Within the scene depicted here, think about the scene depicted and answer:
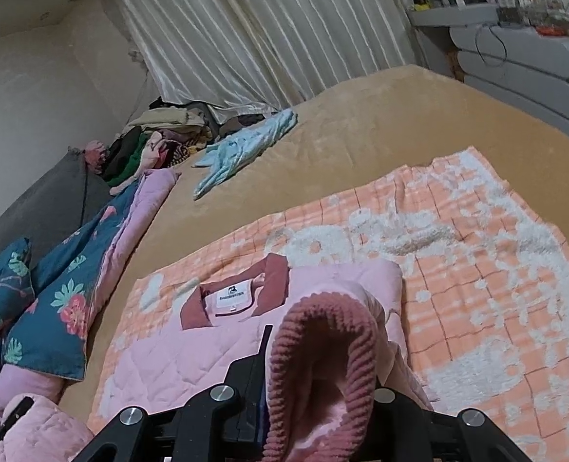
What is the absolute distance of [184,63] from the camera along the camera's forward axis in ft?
7.413

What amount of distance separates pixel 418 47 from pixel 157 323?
2803 millimetres

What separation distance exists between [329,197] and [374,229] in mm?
148

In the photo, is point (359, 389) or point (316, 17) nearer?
point (359, 389)

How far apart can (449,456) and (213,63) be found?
2785mm

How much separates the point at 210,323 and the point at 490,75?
1.888 metres

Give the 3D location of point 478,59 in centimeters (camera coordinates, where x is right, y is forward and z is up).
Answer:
(115.4, 133.6, 110.6)

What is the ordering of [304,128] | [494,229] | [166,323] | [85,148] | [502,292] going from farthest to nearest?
[85,148] > [304,128] > [166,323] > [494,229] > [502,292]

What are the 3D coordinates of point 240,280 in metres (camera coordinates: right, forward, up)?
(-0.082, 0.553, -0.092)

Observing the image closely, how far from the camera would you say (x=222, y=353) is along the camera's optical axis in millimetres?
367

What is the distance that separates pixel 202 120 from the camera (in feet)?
7.194

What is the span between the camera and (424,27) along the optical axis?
6.418ft

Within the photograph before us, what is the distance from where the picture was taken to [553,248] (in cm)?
28.8

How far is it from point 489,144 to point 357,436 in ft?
2.233

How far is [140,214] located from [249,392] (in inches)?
51.41

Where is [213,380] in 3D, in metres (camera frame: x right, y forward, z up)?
(-0.096, 0.345, -0.192)

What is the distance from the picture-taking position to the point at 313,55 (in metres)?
2.256

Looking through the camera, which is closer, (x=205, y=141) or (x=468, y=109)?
(x=468, y=109)

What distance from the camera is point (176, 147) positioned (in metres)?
2.070

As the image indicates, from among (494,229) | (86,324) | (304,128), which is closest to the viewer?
(494,229)

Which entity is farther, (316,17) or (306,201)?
(316,17)

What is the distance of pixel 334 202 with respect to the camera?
2.002 feet

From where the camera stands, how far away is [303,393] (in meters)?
0.071
